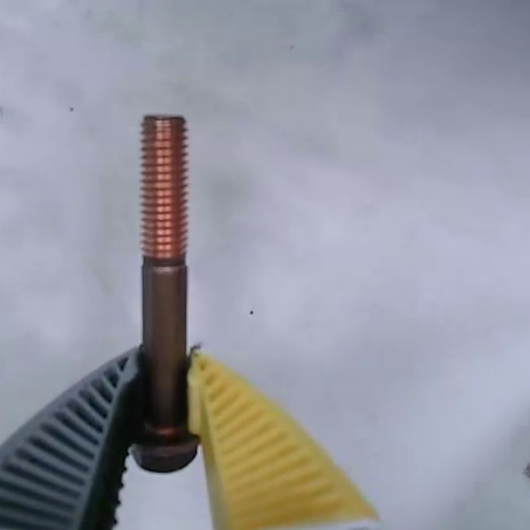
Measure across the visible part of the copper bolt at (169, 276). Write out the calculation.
Real size ≈ 7.7 cm
Opposite edges: (165, 472), (174, 116)
Size in the image = √((174 - 165)² + (472 - 116)²) = 356 px
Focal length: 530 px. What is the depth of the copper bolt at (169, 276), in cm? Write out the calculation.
Distance from the camera = focal length · real size / size in the image = 530 · 7.7 / 356 = 11.5 cm
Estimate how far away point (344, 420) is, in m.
0.190
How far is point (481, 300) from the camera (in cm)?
17.3
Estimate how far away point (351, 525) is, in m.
0.076
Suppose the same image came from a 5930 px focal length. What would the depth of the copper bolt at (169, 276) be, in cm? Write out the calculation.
Distance from the camera = focal length · real size / size in the image = 5930 · 7.7 / 356 = 128.3 cm
